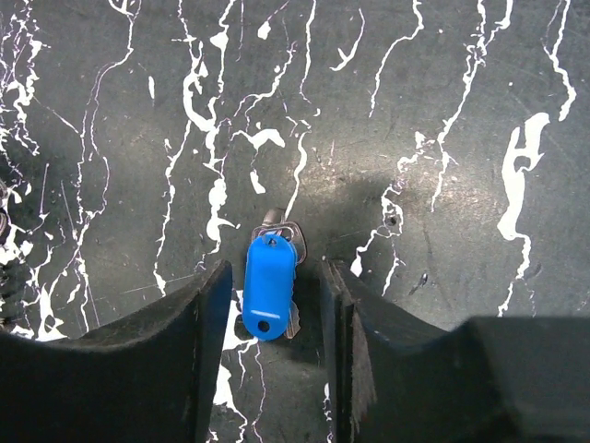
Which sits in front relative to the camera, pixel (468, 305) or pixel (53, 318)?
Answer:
Out of pixel (468, 305) and pixel (53, 318), closest to the camera is pixel (468, 305).
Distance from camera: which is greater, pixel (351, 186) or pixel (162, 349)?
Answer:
Between pixel (351, 186) and pixel (162, 349), the object deeper in the scene is pixel (351, 186).
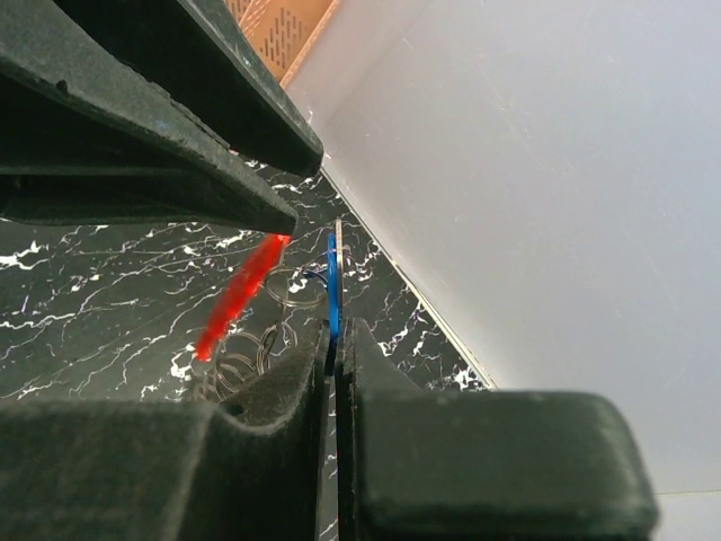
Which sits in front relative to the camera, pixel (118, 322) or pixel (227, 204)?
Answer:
Out of pixel (118, 322) and pixel (227, 204), closest to the camera is pixel (227, 204).
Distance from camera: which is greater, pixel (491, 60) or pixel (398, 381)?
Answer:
Between pixel (491, 60) and pixel (398, 381), the object deeper in the scene is pixel (491, 60).
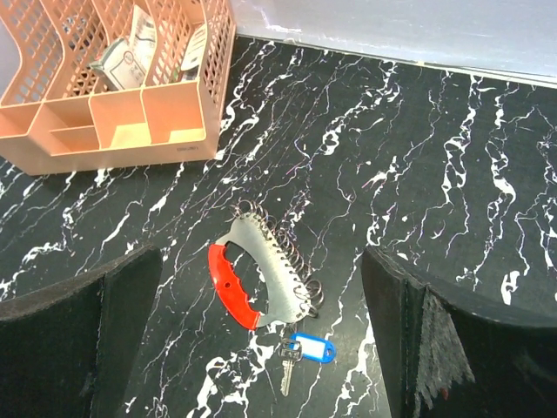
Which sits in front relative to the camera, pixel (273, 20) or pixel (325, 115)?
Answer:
Out of pixel (273, 20) and pixel (325, 115), closest to the camera is pixel (325, 115).
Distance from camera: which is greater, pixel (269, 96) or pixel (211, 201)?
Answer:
Between pixel (269, 96) and pixel (211, 201), the object deeper in the scene is pixel (269, 96).
